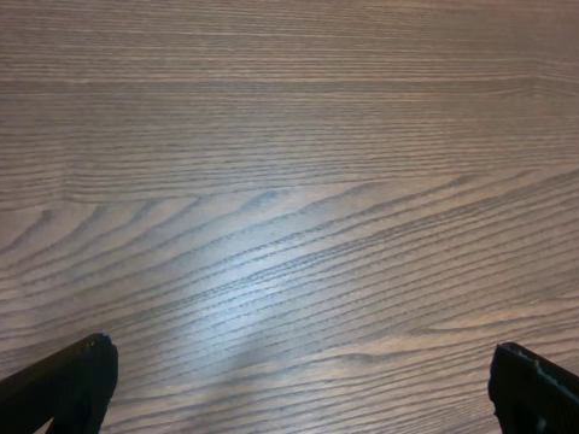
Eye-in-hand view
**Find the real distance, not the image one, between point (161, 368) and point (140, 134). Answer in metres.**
0.158 m.

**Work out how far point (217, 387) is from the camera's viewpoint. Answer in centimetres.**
25.0 cm.

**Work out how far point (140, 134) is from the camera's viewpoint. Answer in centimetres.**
28.0 cm.

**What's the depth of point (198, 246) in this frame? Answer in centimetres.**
27.0 cm.

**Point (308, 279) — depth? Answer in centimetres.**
28.3 cm.

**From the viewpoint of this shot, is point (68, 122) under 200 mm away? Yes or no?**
No.

